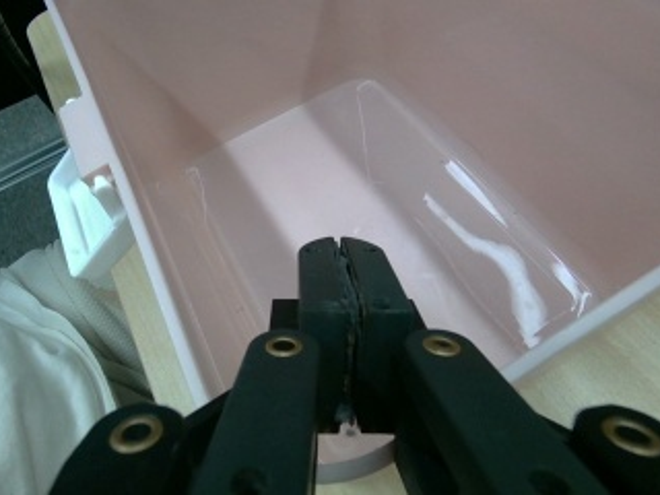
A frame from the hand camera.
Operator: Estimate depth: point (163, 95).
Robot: 9.3 in
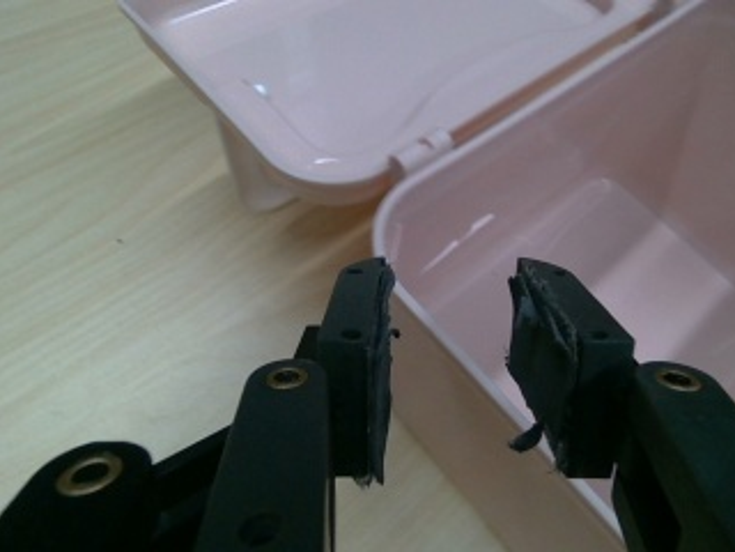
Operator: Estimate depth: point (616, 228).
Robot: 11.6 in
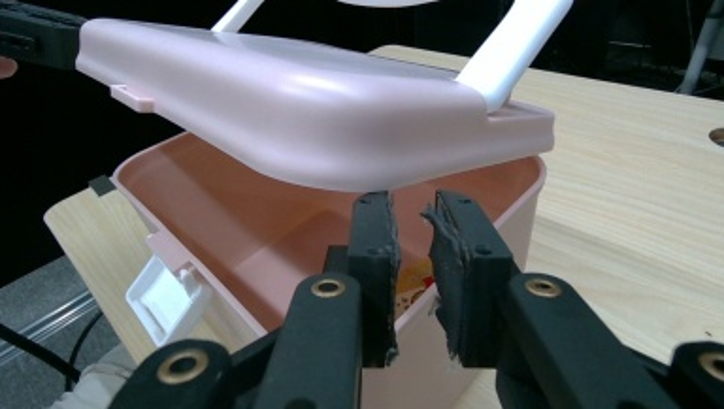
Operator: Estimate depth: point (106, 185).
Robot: 19.6 in
